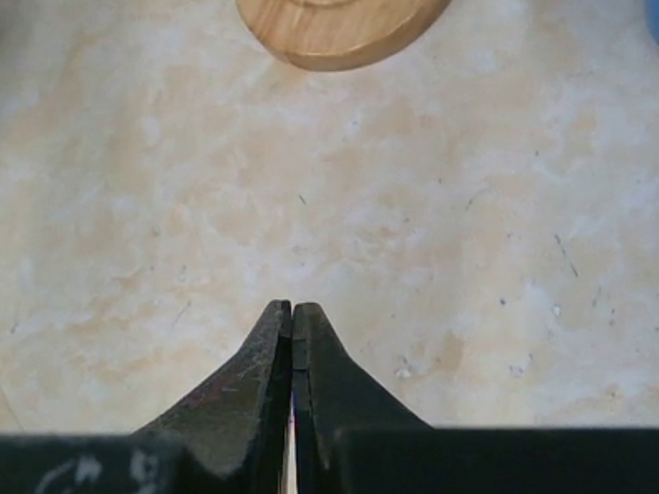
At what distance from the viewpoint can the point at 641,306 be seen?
313mm

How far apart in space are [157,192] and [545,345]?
10.29 inches

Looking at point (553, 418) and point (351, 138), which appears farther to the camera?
point (351, 138)

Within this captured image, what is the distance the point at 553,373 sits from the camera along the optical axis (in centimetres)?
31.9

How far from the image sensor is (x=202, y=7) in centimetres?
46.1

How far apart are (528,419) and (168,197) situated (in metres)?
0.26

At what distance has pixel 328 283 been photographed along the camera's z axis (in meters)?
0.37

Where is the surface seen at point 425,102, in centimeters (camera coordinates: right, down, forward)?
(5.6, -8.4, 37.9)

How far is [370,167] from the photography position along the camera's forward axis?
0.38 metres

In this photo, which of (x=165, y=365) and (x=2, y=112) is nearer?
(x=165, y=365)

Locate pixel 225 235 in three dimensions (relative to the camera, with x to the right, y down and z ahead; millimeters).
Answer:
(-65, -7, 406)

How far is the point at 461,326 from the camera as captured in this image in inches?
13.39

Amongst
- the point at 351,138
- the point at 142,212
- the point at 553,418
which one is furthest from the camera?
the point at 142,212

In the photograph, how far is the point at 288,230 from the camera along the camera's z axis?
391 mm

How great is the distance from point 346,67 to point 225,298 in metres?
0.16

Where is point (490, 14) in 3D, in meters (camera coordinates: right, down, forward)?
(0.094, -0.136, 0.378)

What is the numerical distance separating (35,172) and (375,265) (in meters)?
0.28

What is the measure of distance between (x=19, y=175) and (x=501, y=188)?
1.169ft

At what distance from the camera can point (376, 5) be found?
38.1 centimetres

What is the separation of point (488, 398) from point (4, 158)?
40.0 centimetres

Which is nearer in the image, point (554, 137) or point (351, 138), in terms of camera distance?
point (554, 137)

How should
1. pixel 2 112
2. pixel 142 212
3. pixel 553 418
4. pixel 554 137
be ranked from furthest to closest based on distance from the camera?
pixel 2 112 → pixel 142 212 → pixel 554 137 → pixel 553 418

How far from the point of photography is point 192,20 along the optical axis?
46.1 cm
